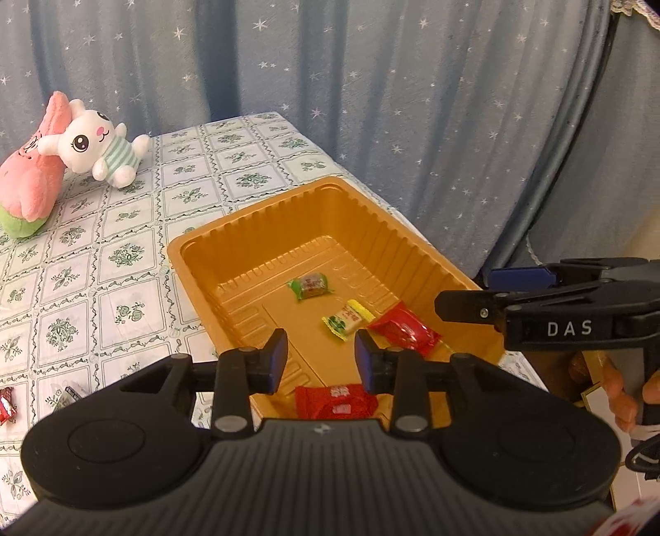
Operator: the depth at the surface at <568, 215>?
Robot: Maybe 79.2 cm.
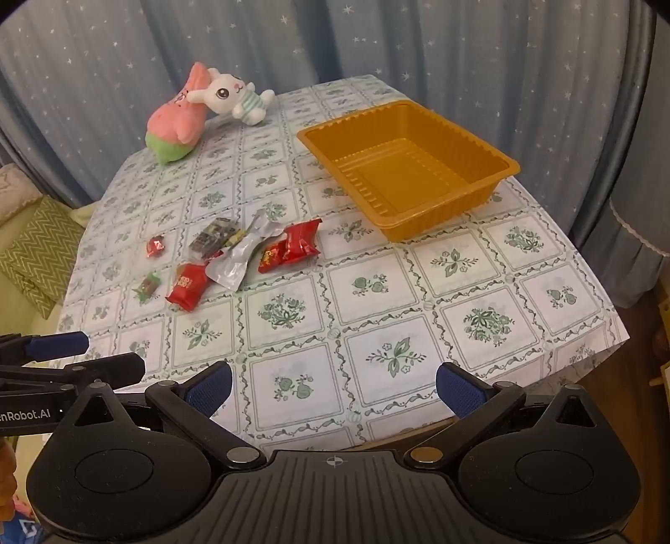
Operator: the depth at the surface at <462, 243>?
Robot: Maybe 34.8 cm.
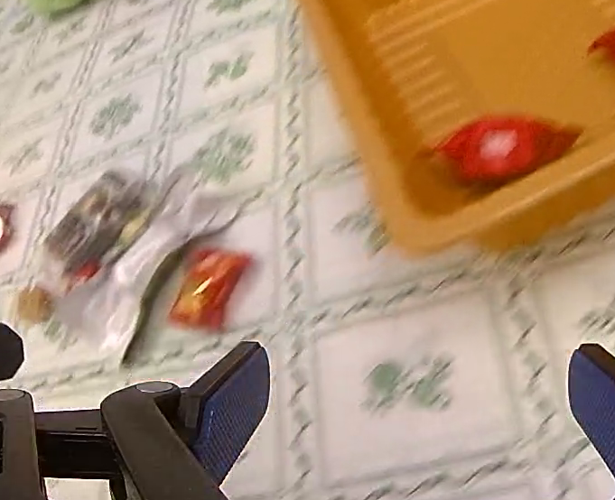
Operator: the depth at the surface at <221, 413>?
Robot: Maybe 11.0 cm.
